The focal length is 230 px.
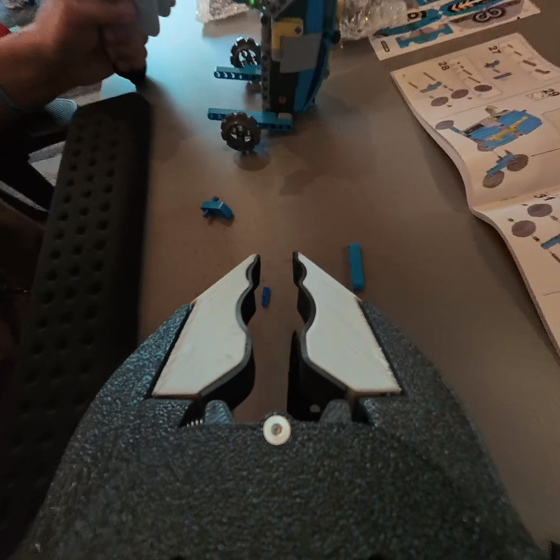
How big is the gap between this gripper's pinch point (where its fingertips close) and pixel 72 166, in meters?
0.277

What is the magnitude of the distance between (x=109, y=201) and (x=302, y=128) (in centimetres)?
21.3

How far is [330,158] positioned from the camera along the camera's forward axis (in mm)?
235

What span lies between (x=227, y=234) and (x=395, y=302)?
0.518 ft

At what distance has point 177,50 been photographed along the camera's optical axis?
0.338m

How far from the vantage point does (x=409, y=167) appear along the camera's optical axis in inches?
8.54

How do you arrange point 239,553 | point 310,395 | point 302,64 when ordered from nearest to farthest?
point 239,553, point 310,395, point 302,64

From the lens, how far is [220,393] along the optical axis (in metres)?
0.066

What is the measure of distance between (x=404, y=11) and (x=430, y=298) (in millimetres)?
306

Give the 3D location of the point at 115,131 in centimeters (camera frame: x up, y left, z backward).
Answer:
(17.1, 18.9, -26.9)

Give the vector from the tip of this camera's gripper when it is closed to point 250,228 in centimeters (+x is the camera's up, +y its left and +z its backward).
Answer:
(3.4, 2.7, -7.1)

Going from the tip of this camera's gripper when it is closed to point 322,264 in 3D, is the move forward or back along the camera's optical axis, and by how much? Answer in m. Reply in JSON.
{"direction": "forward", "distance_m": 0.048}

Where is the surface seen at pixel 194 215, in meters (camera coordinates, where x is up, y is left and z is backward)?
(0.065, 0.086, -0.239)

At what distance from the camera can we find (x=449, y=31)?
0.863 ft

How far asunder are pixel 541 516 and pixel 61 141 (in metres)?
0.596

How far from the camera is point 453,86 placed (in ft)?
0.766

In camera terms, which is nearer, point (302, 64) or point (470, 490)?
point (470, 490)

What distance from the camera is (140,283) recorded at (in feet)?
0.728

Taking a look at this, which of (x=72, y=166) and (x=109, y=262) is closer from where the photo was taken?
(x=109, y=262)

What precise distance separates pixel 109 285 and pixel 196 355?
0.181 metres

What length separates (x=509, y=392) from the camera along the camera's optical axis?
0.497 feet

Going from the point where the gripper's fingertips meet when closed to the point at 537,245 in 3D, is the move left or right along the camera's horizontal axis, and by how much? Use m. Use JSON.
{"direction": "right", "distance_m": 0.181}

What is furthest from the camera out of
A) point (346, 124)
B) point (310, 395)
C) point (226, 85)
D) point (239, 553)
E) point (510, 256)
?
point (226, 85)

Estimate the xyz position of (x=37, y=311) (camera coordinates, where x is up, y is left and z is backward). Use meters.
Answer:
(-0.027, 0.210, -0.204)

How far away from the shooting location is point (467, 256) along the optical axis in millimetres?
183

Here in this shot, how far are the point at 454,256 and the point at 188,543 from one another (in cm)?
22.0

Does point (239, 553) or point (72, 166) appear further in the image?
point (72, 166)
